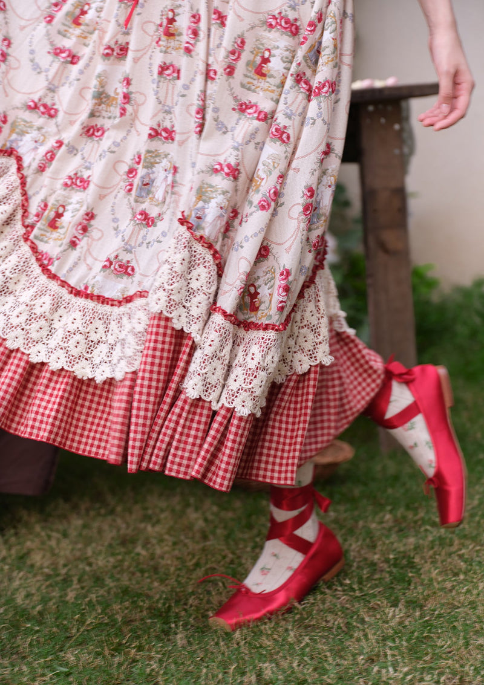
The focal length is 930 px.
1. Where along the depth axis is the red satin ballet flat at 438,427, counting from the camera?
I'd estimate 1.33 m.
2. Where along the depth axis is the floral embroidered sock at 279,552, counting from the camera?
I'd estimate 1.31 m.
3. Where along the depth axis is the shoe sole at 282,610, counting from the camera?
I'd estimate 1.26 m.
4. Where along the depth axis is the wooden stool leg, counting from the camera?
I'd estimate 1.74 m.
